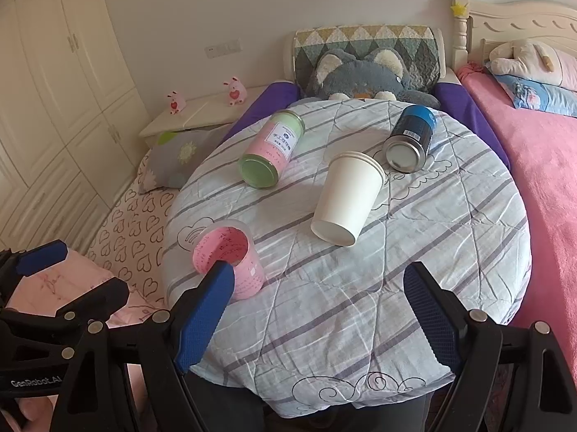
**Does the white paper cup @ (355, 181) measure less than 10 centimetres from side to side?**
Yes

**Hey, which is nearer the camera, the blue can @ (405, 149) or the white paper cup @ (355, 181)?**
That would be the white paper cup.

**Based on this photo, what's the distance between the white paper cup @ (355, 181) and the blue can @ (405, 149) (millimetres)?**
They're about 104 millimetres apart.

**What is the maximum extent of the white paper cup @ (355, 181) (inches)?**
It measures roughly 4.3 inches.

